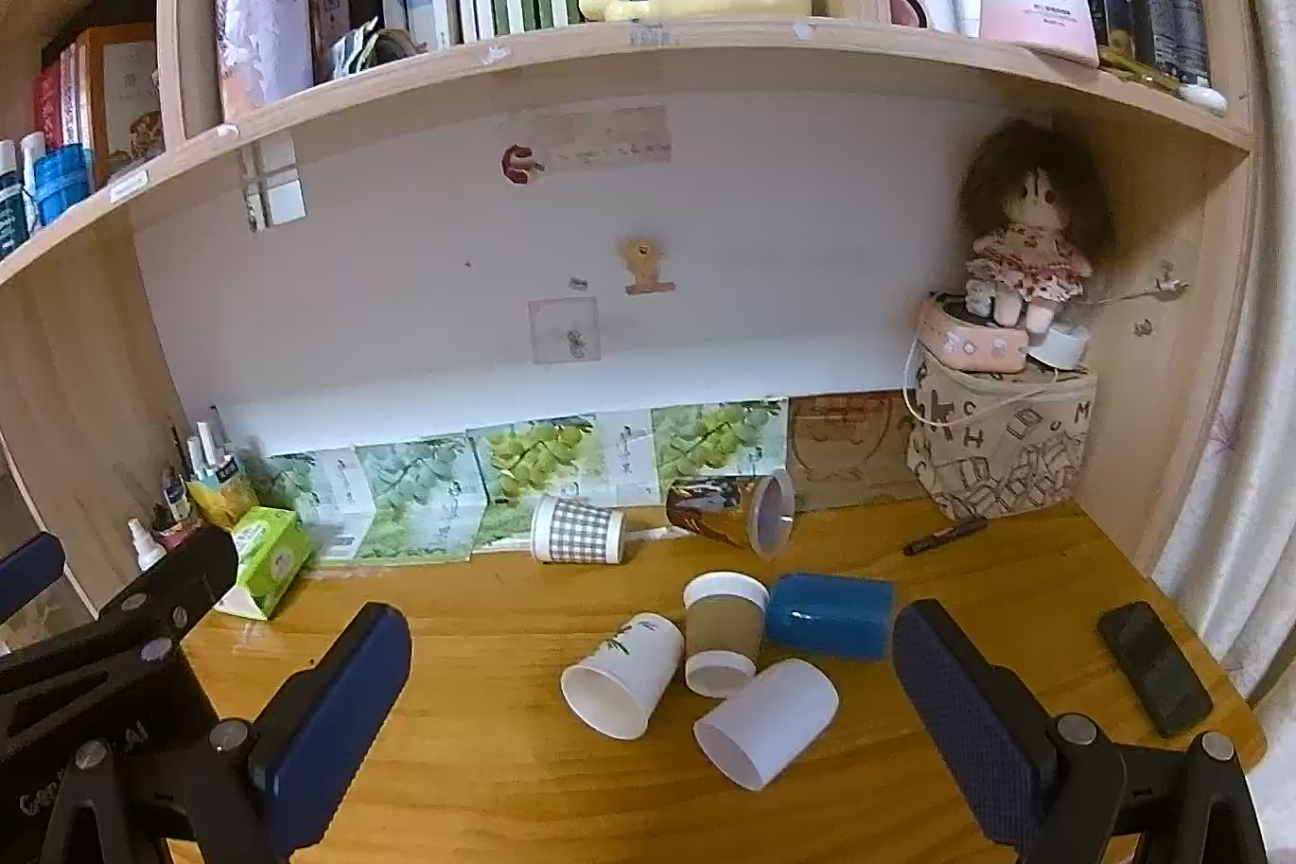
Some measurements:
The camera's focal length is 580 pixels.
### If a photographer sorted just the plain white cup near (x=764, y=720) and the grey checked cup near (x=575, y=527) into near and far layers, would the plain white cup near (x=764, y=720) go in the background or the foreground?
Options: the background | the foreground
the foreground

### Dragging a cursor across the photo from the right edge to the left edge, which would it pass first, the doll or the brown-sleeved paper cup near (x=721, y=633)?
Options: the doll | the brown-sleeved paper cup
the doll

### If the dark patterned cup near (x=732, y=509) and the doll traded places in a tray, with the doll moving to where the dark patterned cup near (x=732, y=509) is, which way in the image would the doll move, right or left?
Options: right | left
left

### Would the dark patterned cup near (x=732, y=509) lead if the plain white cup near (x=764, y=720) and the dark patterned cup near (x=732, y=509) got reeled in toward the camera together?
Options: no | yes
no

